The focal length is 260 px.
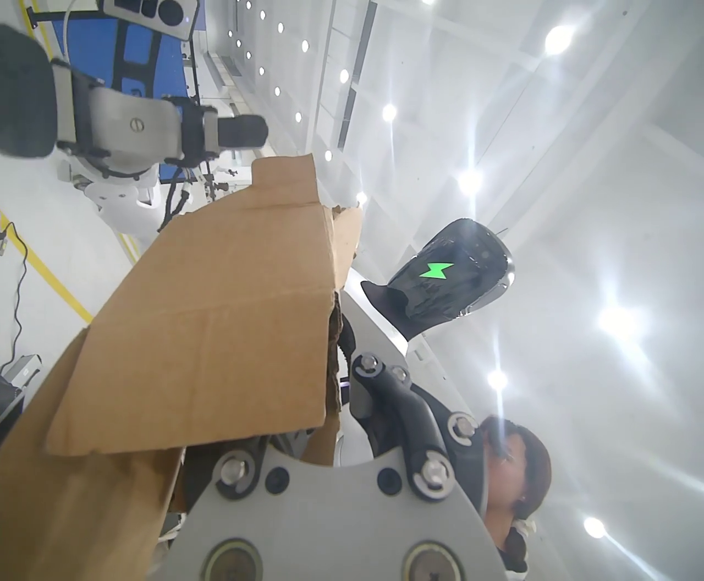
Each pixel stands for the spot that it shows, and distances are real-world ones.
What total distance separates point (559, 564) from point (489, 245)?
575.9 cm

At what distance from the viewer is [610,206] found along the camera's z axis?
8.580 feet

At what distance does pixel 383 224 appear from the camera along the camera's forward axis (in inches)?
208.21

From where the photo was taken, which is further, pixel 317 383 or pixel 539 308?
pixel 539 308

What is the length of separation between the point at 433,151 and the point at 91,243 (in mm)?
4584

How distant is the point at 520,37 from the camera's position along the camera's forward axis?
2.87 m

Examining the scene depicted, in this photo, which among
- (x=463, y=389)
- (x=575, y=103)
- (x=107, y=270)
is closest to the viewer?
(x=107, y=270)

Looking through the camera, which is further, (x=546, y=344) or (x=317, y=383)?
(x=546, y=344)

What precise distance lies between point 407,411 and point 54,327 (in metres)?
2.21

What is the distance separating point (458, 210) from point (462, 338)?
2.17 meters

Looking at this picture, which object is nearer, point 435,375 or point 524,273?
point 524,273

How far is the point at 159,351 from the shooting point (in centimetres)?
6.7

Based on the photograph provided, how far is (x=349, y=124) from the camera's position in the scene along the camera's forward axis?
5238 millimetres

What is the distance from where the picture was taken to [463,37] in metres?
3.29

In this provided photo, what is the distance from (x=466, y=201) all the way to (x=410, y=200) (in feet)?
3.37

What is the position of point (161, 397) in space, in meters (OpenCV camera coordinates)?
(-0.042, 0.025, 0.062)

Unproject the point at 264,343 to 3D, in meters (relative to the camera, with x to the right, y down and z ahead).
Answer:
(-0.019, 0.012, 0.068)

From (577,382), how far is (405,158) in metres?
4.20

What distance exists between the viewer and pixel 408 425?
0.07 metres

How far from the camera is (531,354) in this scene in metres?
3.71

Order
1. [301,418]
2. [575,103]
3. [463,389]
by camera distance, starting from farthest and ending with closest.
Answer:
[463,389] → [575,103] → [301,418]

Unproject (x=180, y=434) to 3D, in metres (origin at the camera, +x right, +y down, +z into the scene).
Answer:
(-0.036, 0.032, 0.059)

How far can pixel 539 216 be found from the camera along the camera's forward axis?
133.55 inches
